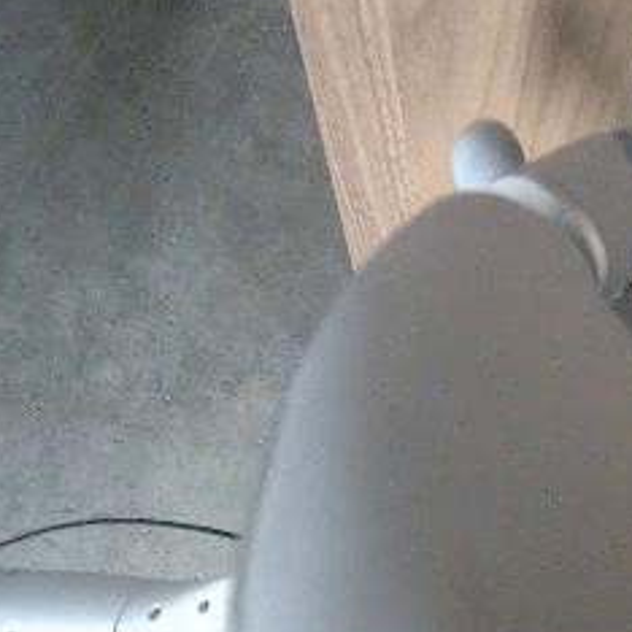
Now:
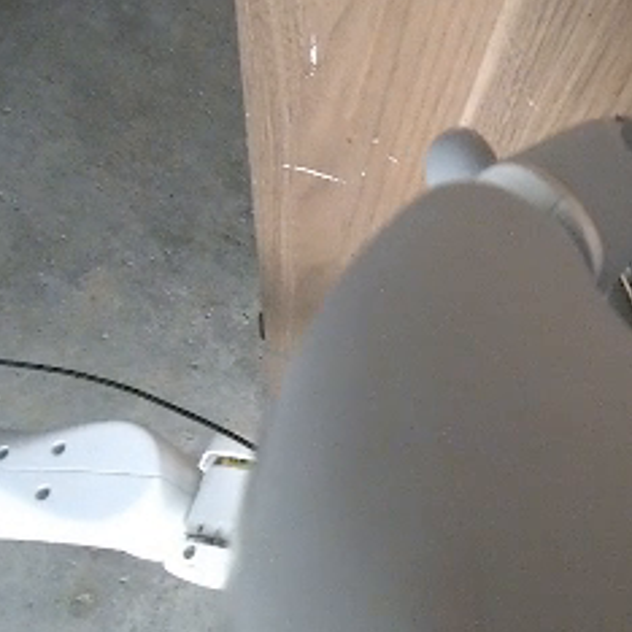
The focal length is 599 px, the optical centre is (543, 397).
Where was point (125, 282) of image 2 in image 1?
[274, 388]
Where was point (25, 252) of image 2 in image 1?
[191, 370]
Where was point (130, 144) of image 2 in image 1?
[274, 256]
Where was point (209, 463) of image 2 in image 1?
out of view
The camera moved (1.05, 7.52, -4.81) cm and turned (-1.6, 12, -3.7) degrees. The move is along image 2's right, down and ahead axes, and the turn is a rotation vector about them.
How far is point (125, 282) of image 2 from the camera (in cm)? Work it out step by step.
In image 1: (274, 388)
Lens distortion: small, but non-square pixels can throw off triangulation
Depth by eye ≈ 77.8 cm
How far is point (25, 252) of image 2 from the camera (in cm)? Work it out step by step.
In image 1: (191, 370)
Lens distortion: small, but non-square pixels can throw off triangulation
Depth by eye ≈ 74.2 cm
